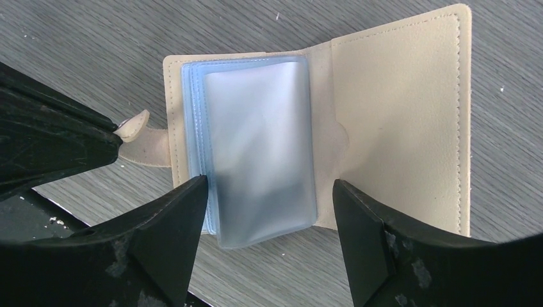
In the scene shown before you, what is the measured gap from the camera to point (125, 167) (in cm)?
17.2

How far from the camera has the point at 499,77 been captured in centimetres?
15.8

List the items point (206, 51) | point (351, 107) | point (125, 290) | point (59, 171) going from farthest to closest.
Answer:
point (206, 51), point (351, 107), point (59, 171), point (125, 290)

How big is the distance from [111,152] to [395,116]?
4.79 inches

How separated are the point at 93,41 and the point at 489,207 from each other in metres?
0.258

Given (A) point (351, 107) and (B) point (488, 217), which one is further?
(B) point (488, 217)

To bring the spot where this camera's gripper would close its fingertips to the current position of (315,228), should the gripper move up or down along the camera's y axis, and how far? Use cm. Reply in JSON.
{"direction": "down", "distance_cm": 2.9}

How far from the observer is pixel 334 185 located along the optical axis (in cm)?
14.8

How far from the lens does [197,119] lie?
5.71 inches

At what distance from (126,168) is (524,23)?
247mm

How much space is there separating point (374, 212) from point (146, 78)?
14.6 cm

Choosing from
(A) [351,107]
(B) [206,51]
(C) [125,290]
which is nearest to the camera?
(C) [125,290]

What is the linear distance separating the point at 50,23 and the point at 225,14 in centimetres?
10.4

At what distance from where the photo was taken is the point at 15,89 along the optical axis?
0.266 feet

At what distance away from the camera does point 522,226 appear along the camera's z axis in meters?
0.167

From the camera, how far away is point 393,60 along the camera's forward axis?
121 mm

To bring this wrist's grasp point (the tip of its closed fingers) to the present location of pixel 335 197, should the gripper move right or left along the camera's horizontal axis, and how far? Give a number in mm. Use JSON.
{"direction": "right", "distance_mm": 35}

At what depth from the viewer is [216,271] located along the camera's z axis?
7.02 inches

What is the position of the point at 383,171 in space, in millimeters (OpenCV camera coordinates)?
(53, 8, 132)

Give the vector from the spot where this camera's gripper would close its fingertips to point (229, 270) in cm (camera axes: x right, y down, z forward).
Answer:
(-2.5, 5.8, 2.8)

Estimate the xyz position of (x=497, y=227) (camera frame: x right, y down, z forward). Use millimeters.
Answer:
(137, 45, 168)

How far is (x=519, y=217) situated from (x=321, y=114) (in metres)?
0.138

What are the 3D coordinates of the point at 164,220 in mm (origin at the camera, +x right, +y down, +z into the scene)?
(-37, 23, 95)

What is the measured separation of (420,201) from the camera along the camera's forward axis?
12.3 cm

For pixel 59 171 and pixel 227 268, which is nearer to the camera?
pixel 59 171

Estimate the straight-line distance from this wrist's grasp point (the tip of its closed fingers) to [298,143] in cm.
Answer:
2.8

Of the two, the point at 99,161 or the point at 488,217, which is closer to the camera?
the point at 99,161
